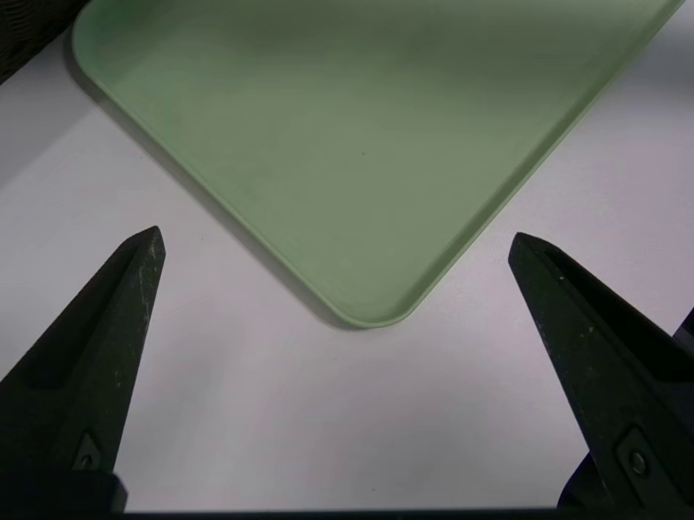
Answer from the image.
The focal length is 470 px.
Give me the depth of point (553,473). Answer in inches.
11.5 inches
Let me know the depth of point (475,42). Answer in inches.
12.9 inches
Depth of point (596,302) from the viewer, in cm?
9.8 centimetres
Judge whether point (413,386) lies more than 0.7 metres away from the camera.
nope
